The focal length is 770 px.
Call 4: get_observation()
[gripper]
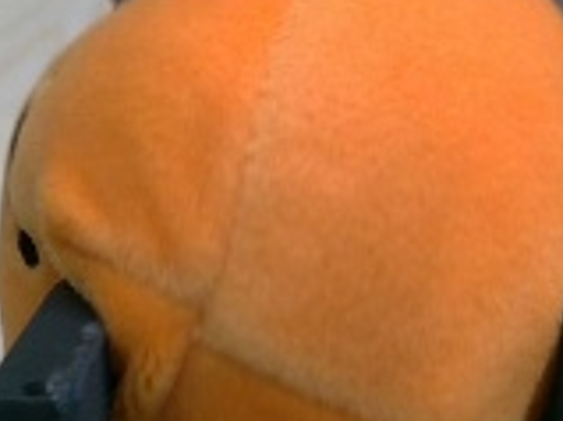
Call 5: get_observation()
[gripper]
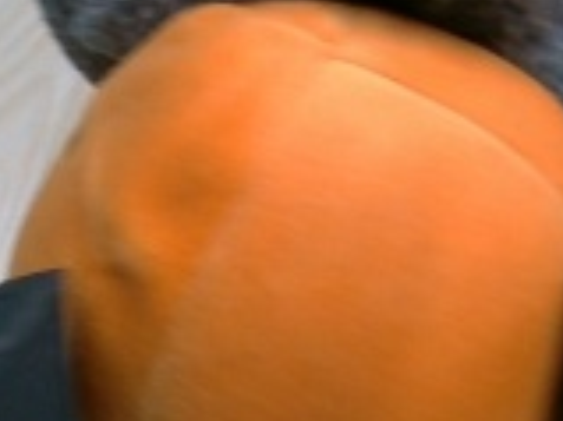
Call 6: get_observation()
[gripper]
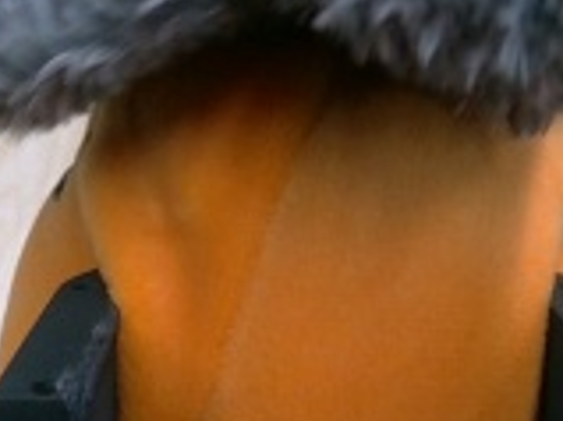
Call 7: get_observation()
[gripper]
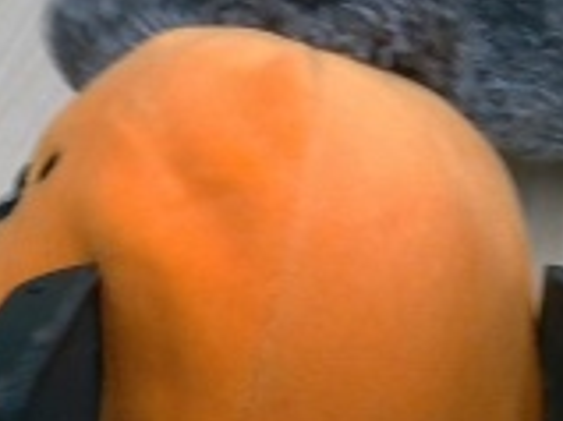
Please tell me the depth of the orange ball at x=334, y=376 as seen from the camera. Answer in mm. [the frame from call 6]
77 mm

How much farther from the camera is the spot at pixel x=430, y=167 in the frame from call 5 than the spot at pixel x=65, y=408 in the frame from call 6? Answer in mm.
36 mm

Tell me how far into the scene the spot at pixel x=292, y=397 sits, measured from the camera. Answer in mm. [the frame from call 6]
76 mm

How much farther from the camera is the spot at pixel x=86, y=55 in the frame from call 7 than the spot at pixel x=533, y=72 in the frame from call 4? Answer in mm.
75 mm

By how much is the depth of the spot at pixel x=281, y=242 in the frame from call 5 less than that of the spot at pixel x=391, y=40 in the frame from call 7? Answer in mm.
40 mm

